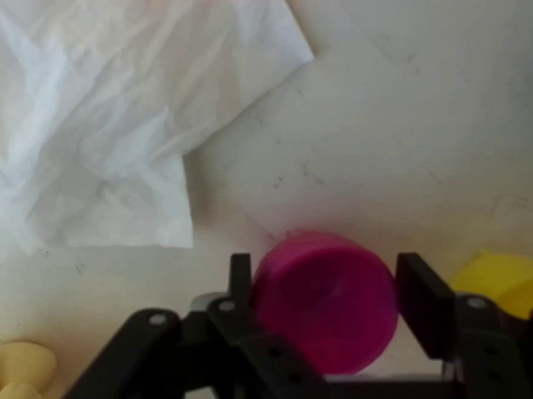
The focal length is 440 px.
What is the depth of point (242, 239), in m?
0.187
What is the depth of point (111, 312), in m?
0.194
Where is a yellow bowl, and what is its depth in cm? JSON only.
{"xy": [512, 278], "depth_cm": 17.5}
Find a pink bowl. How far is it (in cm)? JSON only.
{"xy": [324, 288], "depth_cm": 19.6}
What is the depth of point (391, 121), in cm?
17.2
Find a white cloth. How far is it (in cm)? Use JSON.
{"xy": [85, 86], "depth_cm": 13.2}
